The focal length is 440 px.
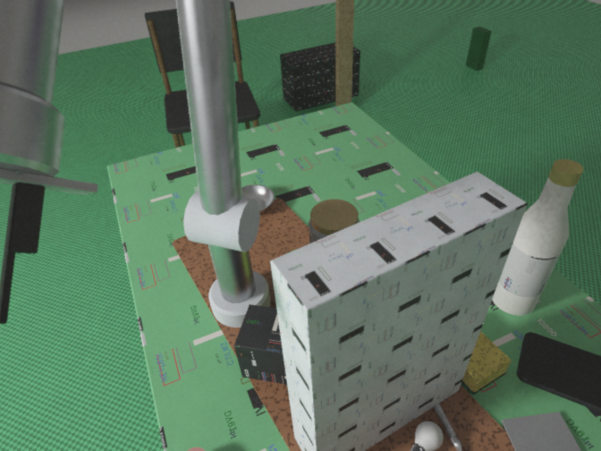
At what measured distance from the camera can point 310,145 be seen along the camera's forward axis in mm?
993

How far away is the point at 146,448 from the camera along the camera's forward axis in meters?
1.404

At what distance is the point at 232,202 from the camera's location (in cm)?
51.8

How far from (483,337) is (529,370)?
2.64 inches

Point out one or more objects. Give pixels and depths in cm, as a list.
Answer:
- box (390, 311): 33.8 cm
- bottle (538, 242): 53.7 cm
- phone (596, 383): 53.7 cm

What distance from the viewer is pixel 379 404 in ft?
1.434

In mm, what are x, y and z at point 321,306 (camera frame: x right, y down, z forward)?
(14, 52, 286)

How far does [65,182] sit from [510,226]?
0.326m

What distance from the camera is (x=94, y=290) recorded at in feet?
6.288

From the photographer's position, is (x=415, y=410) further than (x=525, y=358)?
No

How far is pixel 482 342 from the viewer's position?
0.559 meters

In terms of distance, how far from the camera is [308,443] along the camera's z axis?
1.458 ft

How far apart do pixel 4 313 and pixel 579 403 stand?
590 millimetres

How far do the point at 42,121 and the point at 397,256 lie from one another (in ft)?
0.775

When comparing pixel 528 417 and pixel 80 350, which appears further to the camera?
pixel 80 350

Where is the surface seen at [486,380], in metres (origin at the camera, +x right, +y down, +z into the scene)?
(0.225, 0.187, 0.534)

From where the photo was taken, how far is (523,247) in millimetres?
555
